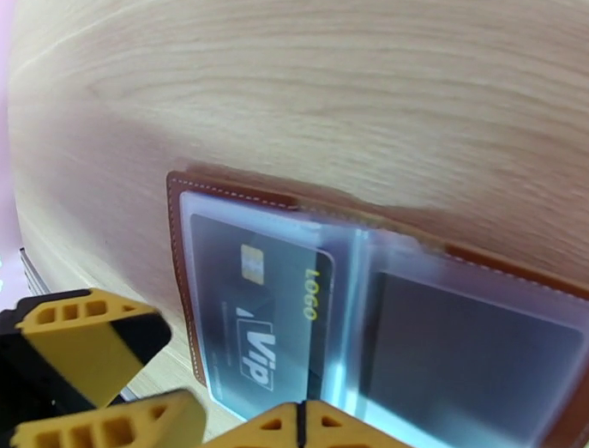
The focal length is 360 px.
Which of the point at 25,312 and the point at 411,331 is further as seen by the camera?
the point at 25,312

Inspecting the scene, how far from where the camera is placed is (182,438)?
0.089m

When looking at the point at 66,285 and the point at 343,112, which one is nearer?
the point at 343,112

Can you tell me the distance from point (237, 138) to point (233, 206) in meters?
0.021

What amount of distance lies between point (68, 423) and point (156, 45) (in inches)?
5.41

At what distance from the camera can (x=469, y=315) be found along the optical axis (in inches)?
2.92

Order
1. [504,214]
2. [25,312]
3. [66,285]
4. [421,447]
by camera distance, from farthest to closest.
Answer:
[66,285], [25,312], [421,447], [504,214]

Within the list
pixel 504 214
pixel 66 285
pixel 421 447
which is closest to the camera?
pixel 504 214

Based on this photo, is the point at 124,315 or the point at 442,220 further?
the point at 124,315

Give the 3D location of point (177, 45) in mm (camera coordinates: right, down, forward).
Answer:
(-43, -66, 116)

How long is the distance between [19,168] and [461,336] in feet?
1.525

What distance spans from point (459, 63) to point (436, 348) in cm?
6.7

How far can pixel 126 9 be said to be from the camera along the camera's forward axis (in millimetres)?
130

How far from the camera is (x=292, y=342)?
0.350ft

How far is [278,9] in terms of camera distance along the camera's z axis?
0.291 feet

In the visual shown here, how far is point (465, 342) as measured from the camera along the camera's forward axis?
76 mm

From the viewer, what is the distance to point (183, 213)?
0.128 m

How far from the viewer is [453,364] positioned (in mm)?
78

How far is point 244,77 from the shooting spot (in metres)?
0.102

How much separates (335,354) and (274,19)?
98 mm

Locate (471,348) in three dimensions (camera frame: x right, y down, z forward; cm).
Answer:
(4.2, 3.0, 7.5)

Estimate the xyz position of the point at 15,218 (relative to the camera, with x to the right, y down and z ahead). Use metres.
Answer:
(-0.453, -0.015, 0.447)

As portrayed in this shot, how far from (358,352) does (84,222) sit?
200 millimetres
